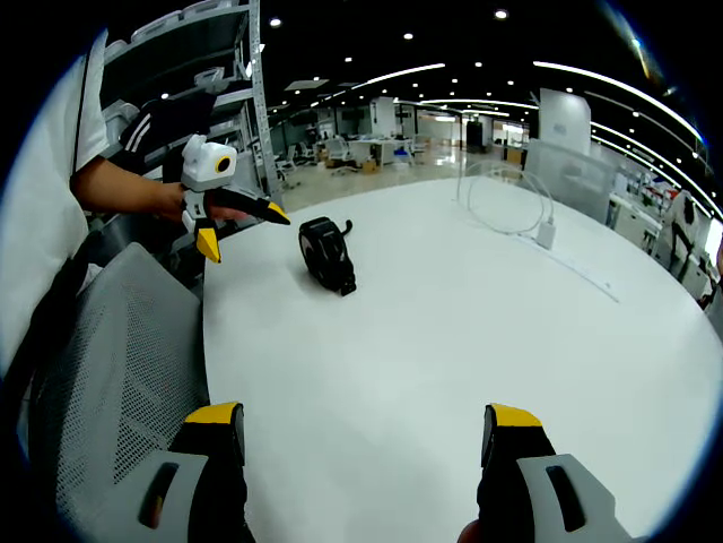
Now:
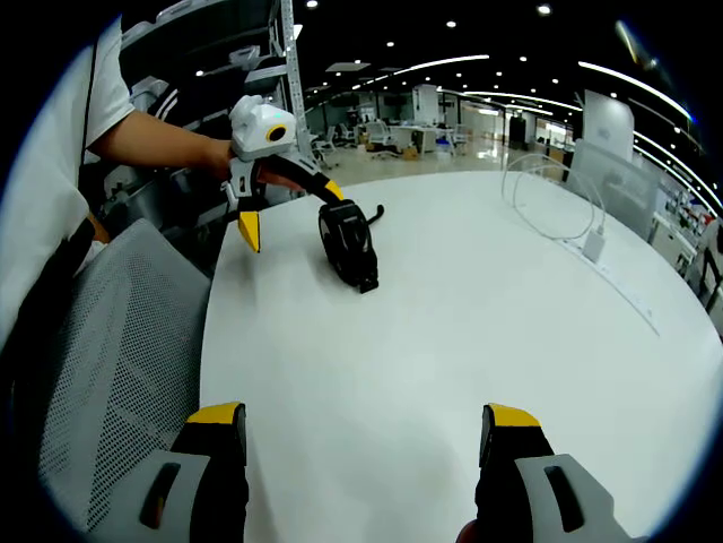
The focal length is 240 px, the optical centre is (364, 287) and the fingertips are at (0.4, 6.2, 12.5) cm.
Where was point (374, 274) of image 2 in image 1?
[352, 278]
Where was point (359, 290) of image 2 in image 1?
[340, 293]
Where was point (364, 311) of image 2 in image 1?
[345, 313]
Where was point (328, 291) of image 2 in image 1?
[311, 297]
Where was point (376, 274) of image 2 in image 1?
[354, 278]
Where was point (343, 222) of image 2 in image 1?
[323, 236]
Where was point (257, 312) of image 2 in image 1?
[248, 323]
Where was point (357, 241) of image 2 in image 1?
[336, 251]
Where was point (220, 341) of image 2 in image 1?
[221, 350]
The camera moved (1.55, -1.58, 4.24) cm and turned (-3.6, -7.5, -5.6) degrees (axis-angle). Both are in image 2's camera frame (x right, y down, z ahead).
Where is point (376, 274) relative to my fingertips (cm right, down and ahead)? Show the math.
Match in image 1: (354, 278)
Lens distortion: too large to triangulate
Estimated depth ≈ 27.8 cm
Right of the camera = (x - centre x) · depth / focal length = (376 - 364) · 27.8 / 240 = 1.4 cm
Down from the camera = (y - centre y) · depth / focal length = (274 - 287) · 27.8 / 240 = -1.5 cm
Offset = (right, down, depth) - fingertips = (1.4, -1.5, 27.8) - (0.4, 6.2, 12.5) = (1.0, -7.7, 15.3) cm
Between the fingers? no
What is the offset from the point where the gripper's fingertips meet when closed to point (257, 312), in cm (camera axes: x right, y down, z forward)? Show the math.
Match in image 1: (248, 323)
Lens distortion: small
With the camera's turn undone = (248, 323) rotated by (3.6, 7.5, 5.6) degrees = (283, 297)
Shift in x = 283 - 257 = 26 px
Pixels from centre = 283 - 364 = -81 px
Depth = (focal length · move right - pixels from centre · move ahead) / shift = (240 · 1.55 - (-81) · 4.24) / 26 = (372 - (-343.44)) / 26 = 715.44 / 26 = 27.5 cm
Right of the camera ≈ -13.4 cm
Down from the camera ≈ 3.1 cm
Offset = (right, down, depth) - fingertips = (-13.4, 3.1, 27.5) - (0.4, 6.2, 12.5) = (-13.8, -3.1, 15.0) cm
Between the fingers? no
